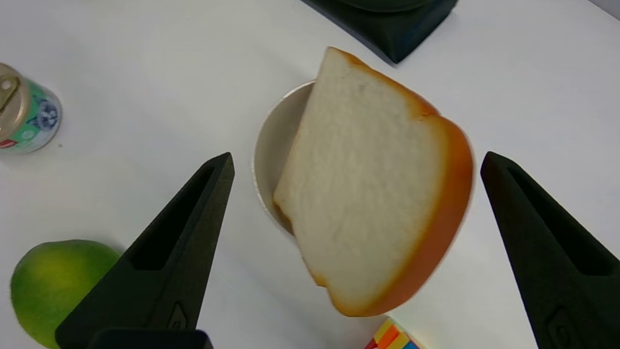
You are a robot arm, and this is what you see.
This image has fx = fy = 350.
pixel column 170, row 277 distance from lens: 8.0 cm
estimated 3D distance, pixel column 424, row 120 to pixel column 380, row 187: 3.3 cm
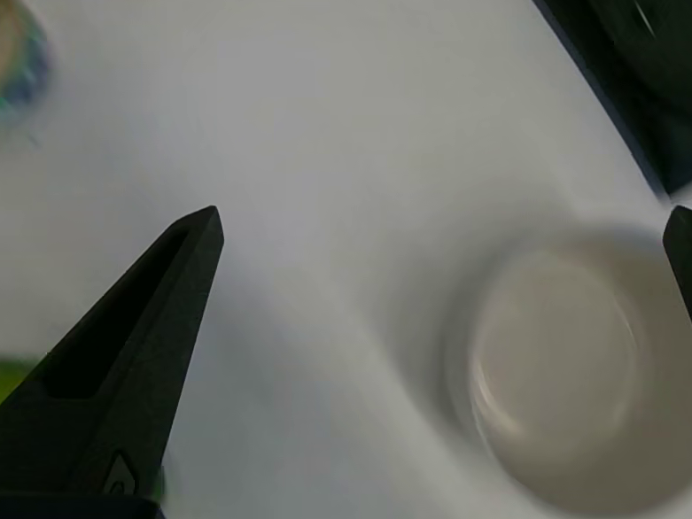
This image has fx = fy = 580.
pixel column 351, row 7 distance from lens: 27.5 cm
estimated 3D distance, pixel column 432, row 138 to pixel column 351, row 7: 7.3 cm
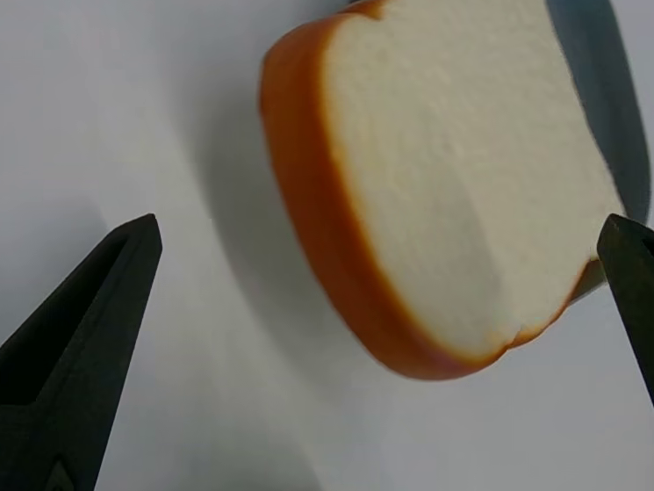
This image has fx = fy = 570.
pixel column 59, row 302 distance from lens: 9.5 cm
estimated 3D distance, pixel column 190, row 16 to pixel column 528, row 357: 19.2 cm
